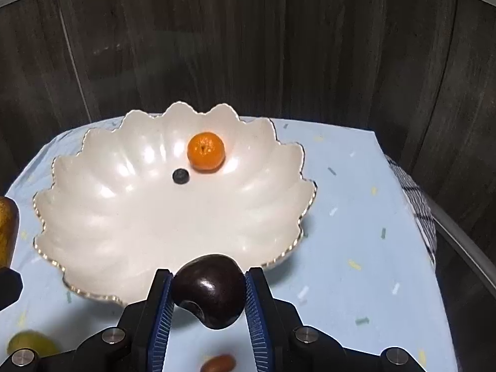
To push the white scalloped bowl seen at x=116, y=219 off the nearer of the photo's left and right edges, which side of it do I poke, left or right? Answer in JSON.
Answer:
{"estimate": "right"}
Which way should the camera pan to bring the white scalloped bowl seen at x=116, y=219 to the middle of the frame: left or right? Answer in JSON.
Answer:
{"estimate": "left"}
